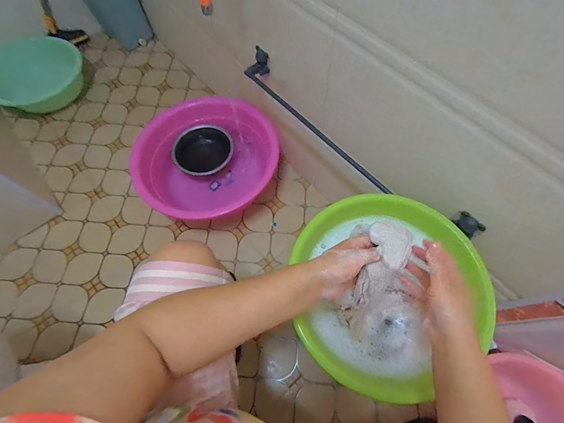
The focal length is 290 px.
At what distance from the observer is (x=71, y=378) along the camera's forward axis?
25.8cm

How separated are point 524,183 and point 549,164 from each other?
1.87 inches

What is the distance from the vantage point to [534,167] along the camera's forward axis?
417mm

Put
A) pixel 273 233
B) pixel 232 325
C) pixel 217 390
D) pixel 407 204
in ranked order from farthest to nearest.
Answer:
pixel 273 233 → pixel 407 204 → pixel 217 390 → pixel 232 325

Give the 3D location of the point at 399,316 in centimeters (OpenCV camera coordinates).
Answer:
(21.0, 18.7, 49.6)

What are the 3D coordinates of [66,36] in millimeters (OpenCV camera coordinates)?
(-902, -736, 1251)

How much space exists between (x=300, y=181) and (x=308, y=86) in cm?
37.0

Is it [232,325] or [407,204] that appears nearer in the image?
[232,325]

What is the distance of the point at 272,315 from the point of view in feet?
1.219

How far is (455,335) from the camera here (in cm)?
31.9

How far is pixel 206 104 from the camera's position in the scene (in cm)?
101.8

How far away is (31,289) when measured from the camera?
0.902m

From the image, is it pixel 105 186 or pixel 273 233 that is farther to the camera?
pixel 105 186

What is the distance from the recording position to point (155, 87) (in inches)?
47.72

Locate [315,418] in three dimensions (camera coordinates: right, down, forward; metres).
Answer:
(0.086, 0.521, 0.710)

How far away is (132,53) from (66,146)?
466mm

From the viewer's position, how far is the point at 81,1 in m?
1.188

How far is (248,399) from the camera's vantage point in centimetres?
73.6

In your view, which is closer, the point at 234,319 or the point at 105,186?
the point at 234,319

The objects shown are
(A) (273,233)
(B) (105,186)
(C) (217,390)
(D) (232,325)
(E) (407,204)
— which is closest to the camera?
(D) (232,325)

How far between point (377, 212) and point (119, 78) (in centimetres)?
121.4

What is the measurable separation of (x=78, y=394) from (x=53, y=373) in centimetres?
2.8

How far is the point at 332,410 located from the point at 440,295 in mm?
548
